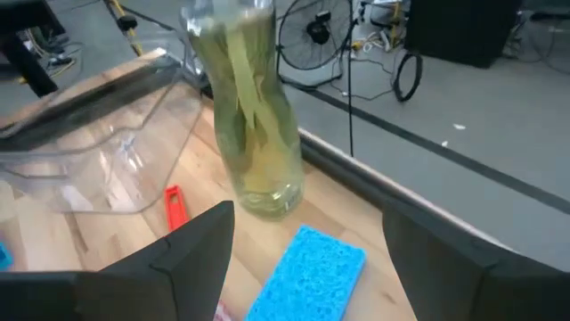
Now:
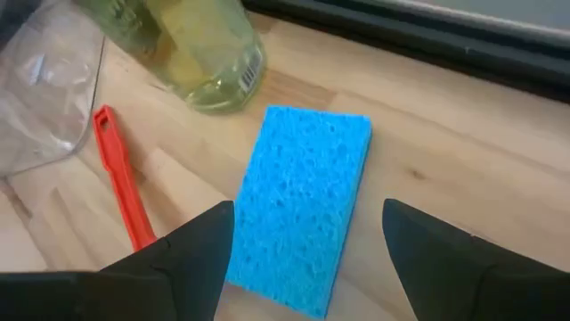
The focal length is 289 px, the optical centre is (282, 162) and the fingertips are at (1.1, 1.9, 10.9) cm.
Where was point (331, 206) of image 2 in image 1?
[332, 303]
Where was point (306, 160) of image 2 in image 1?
[321, 267]
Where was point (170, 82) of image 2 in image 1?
[240, 183]
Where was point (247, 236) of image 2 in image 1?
[270, 310]
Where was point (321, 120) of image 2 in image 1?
[334, 244]
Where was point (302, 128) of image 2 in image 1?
[321, 246]
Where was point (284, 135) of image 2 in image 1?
[308, 247]
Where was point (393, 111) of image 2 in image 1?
[380, 252]
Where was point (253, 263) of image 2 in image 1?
out of view
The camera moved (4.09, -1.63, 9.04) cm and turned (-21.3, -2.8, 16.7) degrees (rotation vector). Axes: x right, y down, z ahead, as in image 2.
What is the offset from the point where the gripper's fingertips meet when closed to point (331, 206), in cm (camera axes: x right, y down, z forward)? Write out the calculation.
Match in image 1: (332, 303)
Lens distortion: small
Without the rotation = (332, 303) rotated by (21.3, 2.8, -16.7) degrees = (362, 168)
Disparity in y = 168 − 206 = -38 px
Pixels from centre = 168 − 162 = 6 px
Depth = (focal length × move down − pixels from centre × move ahead) ÷ disparity = (289 × (-1.63) − 6 × 9.04) ÷ (-38) = (-471.07 − 54.24) ÷ (-38) = -525.31 ÷ (-38) = 13.8 cm
Right of the camera = (x − centre x) × depth ÷ focal length = (331 − 282) × 13.8 ÷ 289 = 2.3 cm
Down from the camera = (y − centre y) × depth ÷ focal length = (206 − 162) × 13.8 ÷ 289 = 2.1 cm
From the fingertips = (right, down, depth) − fingertips = (2.3, 2.1, 13.8) − (1.1, 1.9, 10.9) = (1.2, 0.2, 2.9) cm
If I closed now, would that point be between the fingertips? no
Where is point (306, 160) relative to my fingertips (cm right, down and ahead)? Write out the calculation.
Match in image 1: (321, 267)
Lens distortion: small
Without the rotation = (321, 267) rotated by (21.3, 2.8, -16.7) degrees = (345, 140)
Disparity in x = 345 − 306 = 39 px
Pixels from centre = 345 − 282 = 63 px
Depth = (focal length × move right − pixels from centre × move ahead) ÷ disparity = (289 × 4.09 − 63 × 9.04) ÷ 39 = (1182.01 − 569.52) ÷ 39 = 612.49 ÷ 39 = 15.7 cm
Right of the camera = (x − centre x) × depth ÷ focal length = (306 − 282) × 15.7 ÷ 289 = 1.3 cm
Down from the camera = (y − centre y) × depth ÷ focal length = (160 − 162) × 15.7 ÷ 289 = -0.1 cm
From the fingertips = (right, down, depth) − fingertips = (1.3, -0.1, 15.7) − (1.1, 1.9, 10.9) = (0.2, -2.0, 4.8) cm
If I closed now, would that point be between the fingertips? no
